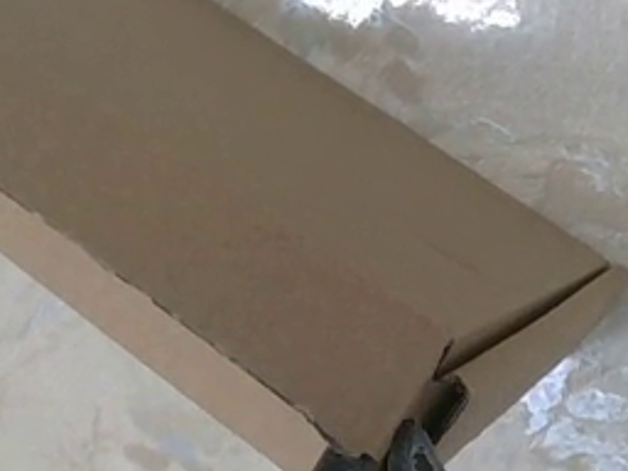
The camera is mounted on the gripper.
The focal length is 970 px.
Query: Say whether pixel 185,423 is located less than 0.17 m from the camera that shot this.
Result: No
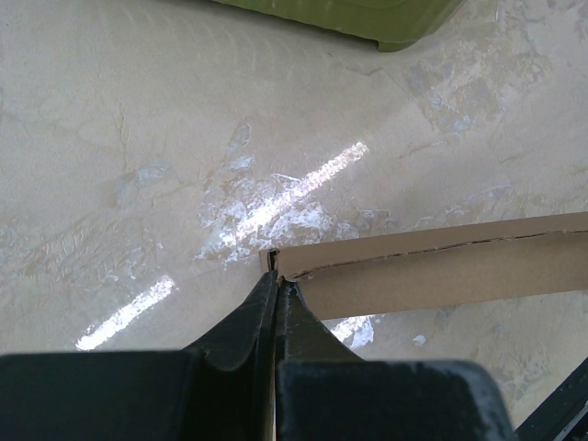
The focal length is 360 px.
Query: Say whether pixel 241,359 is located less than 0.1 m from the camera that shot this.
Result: Yes
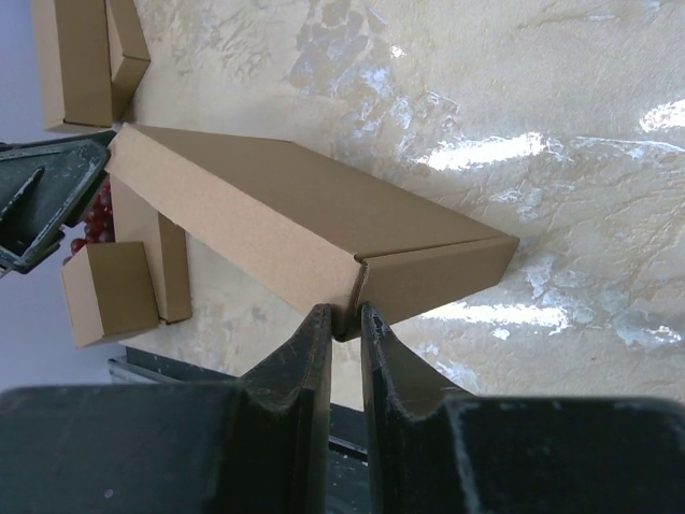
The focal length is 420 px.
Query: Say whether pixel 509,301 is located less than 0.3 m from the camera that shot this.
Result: Yes
